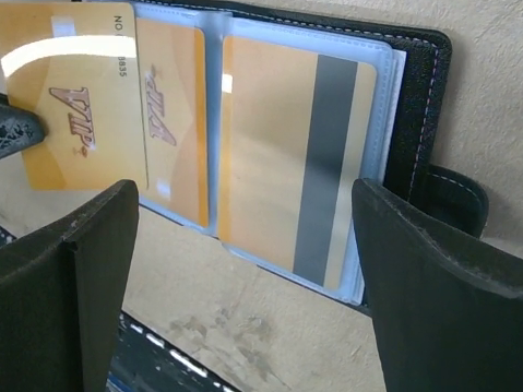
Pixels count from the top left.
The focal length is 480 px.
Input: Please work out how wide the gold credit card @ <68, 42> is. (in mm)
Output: Somewhere near 54 mm.
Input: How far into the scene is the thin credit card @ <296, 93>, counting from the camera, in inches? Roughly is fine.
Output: Depth: 6 in.
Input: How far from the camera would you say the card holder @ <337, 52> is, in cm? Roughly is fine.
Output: About 14 cm.
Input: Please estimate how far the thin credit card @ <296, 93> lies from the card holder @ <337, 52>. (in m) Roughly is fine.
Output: 0.02 m
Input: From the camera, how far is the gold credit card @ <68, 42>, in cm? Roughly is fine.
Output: Roughly 19 cm.
